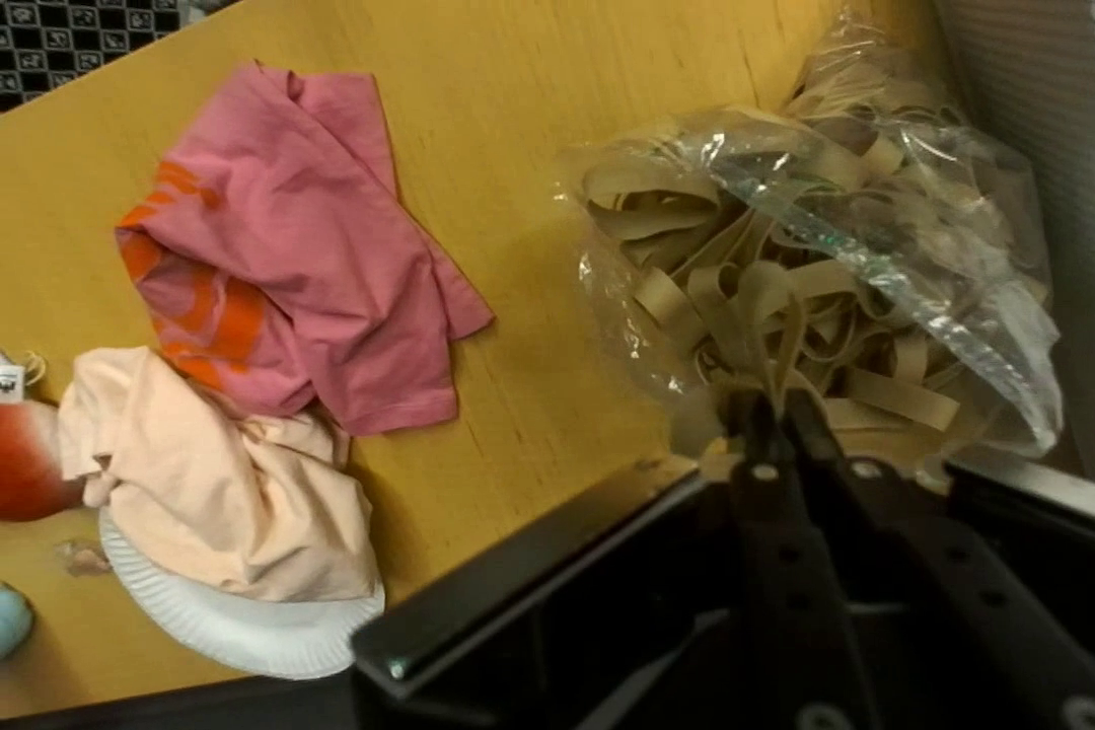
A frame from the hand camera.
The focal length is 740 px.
(1) A vertical line starts at the photo's centre and slides sideways. To cross the paper plate at column 277, row 640 before reaching a side edge, which way should it slide, right or left?
Solution: left
(2) Splitting the image down the middle and listing items per half, on which half's list, right or left, does the pink cloth at column 308, row 297 appear?
Solution: left
